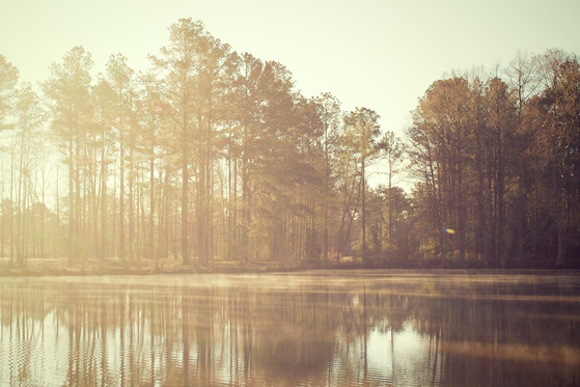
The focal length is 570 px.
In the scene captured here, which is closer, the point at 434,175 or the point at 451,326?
the point at 451,326

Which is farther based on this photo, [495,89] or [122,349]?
[495,89]

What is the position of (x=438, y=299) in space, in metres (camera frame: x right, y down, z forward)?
(5.77, 4.11, 22.47)

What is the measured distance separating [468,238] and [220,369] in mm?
51060

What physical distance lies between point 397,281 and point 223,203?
18117 mm

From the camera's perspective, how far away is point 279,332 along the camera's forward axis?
13696mm

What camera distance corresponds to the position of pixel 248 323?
1522 centimetres

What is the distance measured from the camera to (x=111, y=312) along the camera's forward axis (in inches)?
676

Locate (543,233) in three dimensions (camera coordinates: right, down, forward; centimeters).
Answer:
(2207, 352, 5056)

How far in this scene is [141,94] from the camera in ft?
155

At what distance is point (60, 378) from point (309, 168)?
4483 centimetres

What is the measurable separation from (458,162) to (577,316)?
37658mm

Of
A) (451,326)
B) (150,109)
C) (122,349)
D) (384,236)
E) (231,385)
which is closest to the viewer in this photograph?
(231,385)

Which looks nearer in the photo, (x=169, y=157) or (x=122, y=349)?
(x=122, y=349)

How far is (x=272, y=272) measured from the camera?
44573mm

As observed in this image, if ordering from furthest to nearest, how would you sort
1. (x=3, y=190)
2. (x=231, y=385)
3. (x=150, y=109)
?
(x=3, y=190)
(x=150, y=109)
(x=231, y=385)

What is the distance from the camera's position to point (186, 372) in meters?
9.32

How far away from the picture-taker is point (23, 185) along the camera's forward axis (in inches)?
2302

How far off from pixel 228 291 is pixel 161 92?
22.2 metres

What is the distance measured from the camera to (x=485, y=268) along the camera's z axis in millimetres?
48640

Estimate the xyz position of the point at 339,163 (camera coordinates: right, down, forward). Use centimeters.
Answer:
(545, -330, 6281)

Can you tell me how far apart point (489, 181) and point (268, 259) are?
71.9 ft

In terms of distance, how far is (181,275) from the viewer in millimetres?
40243
